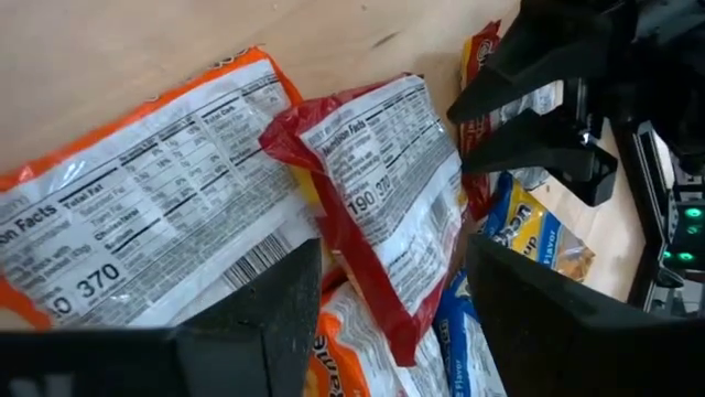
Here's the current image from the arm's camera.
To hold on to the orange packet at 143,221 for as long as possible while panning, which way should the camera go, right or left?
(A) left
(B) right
A
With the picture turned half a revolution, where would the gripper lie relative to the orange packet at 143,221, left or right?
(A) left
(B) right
A
